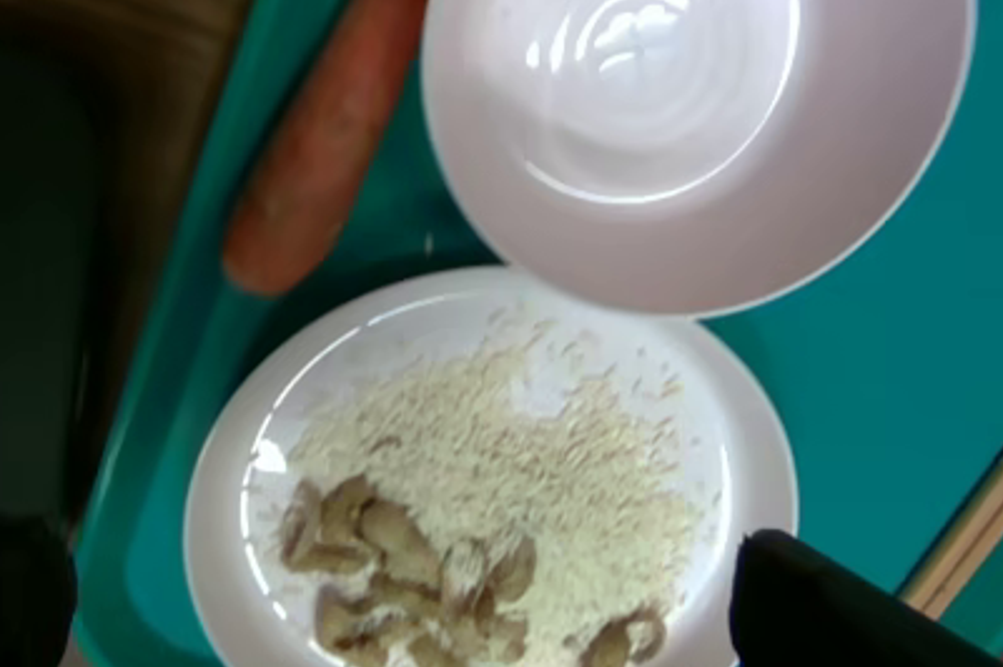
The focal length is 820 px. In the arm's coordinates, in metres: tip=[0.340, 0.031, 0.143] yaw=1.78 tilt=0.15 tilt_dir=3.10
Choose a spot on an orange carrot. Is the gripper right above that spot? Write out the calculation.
Orange carrot: at (294, 206)
Going straight down, the gripper lands at: (384, 235)
Gap right in the picture ≈ -0.024 m
Gap up in the picture ≈ 0.014 m
Picture right, in the arm's axes = (cos(yaw), sin(yaw)) = (cos(1.78), sin(1.78)) = (-0.208, 0.978)
Picture up, in the arm's axes = (-sin(yaw), cos(yaw)) = (-0.978, -0.208)
Move = gap right × picture right + gap up × picture up = -0.024 × (-0.208, 0.978) + 0.014 × (-0.978, -0.208) = (-0.009, -0.026) m
Target = tip + move = (0.340, 0.031) + (-0.009, -0.026) = (0.331, 0.005) m
Distance to move = √((-0.009)² + (-0.026)²) = 0.028 m
Lined up (within 0.02 m)? 0.028 ≥ 0.02, so no
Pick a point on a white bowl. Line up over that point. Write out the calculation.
White bowl: at (700, 18)
Going straight down, the gripper lands at: (384, 235)
Gap right in the picture ≈ 0.083 m
Gap up in the picture ≈ 0.060 m
Picture right, in the arm's axes = (cos(yaw), sin(yaw)) = (cos(1.78), sin(1.78)) = (-0.208, 0.978)
Picture up, in the arm's axes = (-sin(yaw), cos(yaw)) = (-0.978, -0.208)
Move = gap right × picture right + gap up × picture up = 0.083 × (-0.208, 0.978) + 0.060 × (-0.978, -0.208) = (-0.076, 0.069) m
Target = tip + move = (0.340, 0.031) + (-0.076, 0.069) = (0.264, 0.100) m
Distance to move = √((-0.076)² + 0.069²) = 0.103 m
Lined up before the move (within 0.02 m)? 0.103 ≥ 0.02, so no
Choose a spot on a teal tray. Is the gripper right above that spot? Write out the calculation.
Teal tray: at (908, 357)
Going straight down, the gripper lands at: (384, 235)
Gap right in the picture ≈ 0.163 m
Gap up in the picture ≈ -0.040 m
Picture right, in the arm's axes = (cos(yaw), sin(yaw)) = (cos(1.78), sin(1.78)) = (-0.208, 0.978)
Picture up, in the arm's axes = (-sin(yaw), cos(yaw)) = (-0.978, -0.208)
Move = gap right × picture right + gap up × picture up = 0.163 × (-0.208, 0.978) + (-0.040) × (-0.978, -0.208) = (0.005, 0.168) m
Target = tip + move = (0.340, 0.031) + (0.005, 0.168) = (0.345, 0.199) m
Distance to move = √(0.005² + 0.168²) = 0.168 m
Lined up (within 0.02 m)? 0.168 ≥ 0.02, so no
